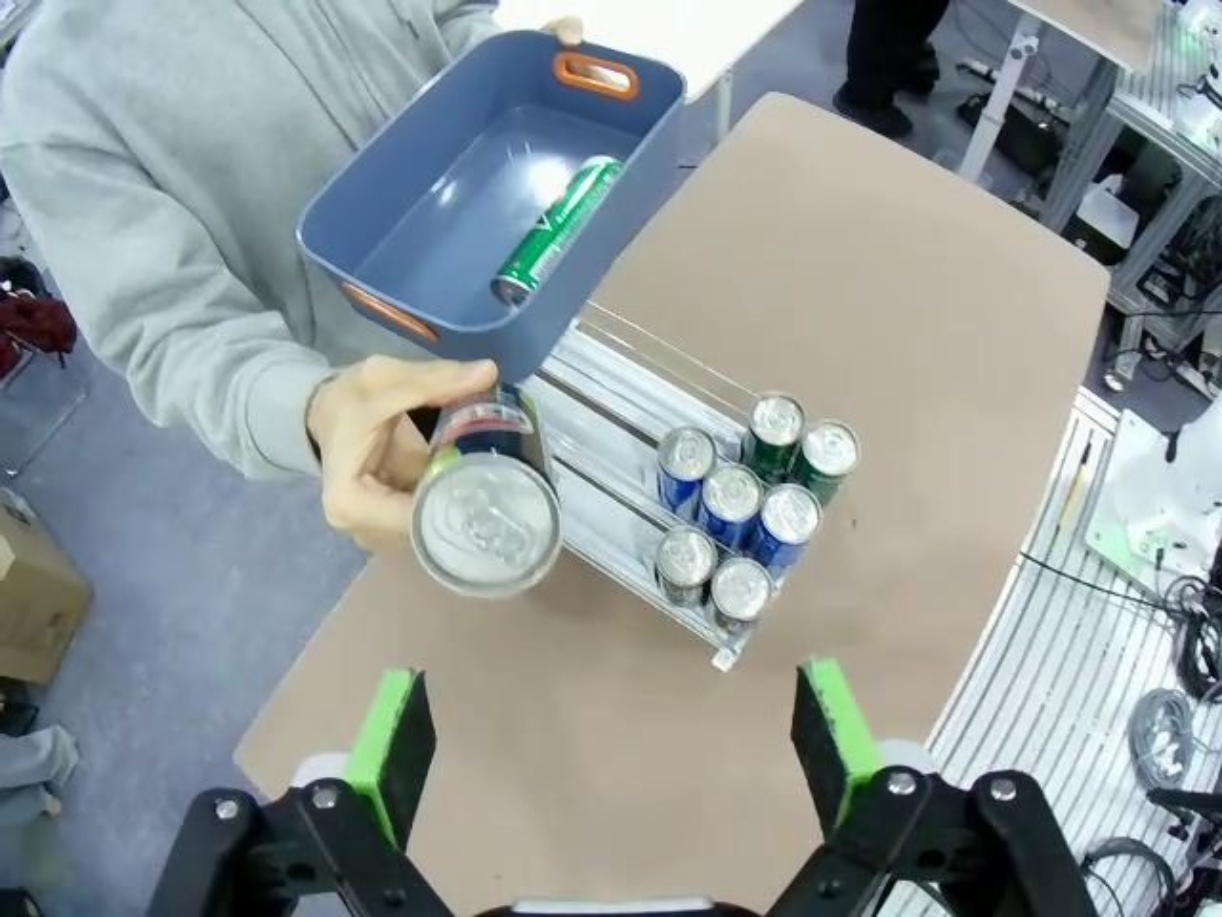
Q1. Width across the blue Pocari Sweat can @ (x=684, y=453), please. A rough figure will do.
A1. The width of the blue Pocari Sweat can @ (x=684, y=453) is 0.04 m.

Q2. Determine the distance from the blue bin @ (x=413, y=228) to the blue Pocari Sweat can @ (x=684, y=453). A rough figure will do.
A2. The blue bin @ (x=413, y=228) and the blue Pocari Sweat can @ (x=684, y=453) sit about 0.30 m from each other.

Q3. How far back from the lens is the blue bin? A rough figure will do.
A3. From where the picture was taken, the blue bin is about 0.54 m away.

